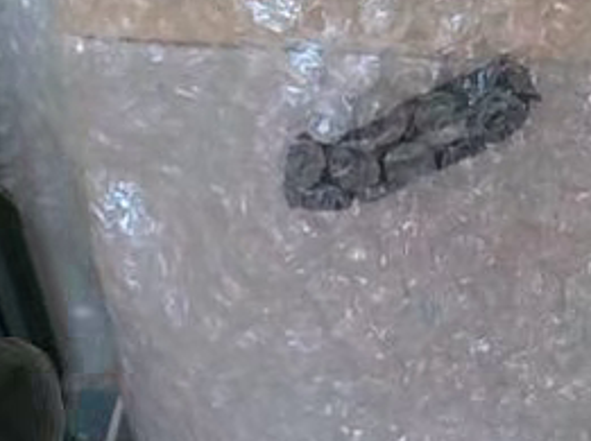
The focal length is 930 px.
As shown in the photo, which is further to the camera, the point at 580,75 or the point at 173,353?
the point at 173,353

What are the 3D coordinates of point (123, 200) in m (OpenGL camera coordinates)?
(-0.043, 0.005, -0.235)

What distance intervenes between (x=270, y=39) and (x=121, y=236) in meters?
0.073

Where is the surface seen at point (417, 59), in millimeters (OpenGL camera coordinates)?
(24, 31, -189)

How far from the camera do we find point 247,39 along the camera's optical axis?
0.197 meters

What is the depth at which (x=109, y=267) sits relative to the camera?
0.252 m

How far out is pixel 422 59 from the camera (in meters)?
0.189

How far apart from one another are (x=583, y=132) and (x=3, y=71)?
0.553 feet

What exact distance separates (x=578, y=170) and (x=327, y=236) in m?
0.057

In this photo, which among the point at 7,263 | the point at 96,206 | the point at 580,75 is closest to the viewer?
the point at 580,75

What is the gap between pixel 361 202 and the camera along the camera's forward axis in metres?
0.206

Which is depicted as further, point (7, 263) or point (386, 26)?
point (7, 263)

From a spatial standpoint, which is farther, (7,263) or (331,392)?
(7,263)

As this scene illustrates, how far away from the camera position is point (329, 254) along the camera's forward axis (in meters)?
0.214

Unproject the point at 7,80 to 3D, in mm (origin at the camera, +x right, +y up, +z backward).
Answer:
(-84, 41, -277)

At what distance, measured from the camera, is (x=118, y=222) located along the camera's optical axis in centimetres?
23.9

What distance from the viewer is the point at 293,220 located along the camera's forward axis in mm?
213

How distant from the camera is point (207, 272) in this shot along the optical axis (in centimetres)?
23.1

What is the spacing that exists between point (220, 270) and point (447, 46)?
79 mm

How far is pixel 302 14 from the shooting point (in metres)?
0.191

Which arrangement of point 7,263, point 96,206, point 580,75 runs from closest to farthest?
point 580,75 → point 96,206 → point 7,263

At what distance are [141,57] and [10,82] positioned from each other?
0.084 m

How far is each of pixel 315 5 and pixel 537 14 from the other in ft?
0.141
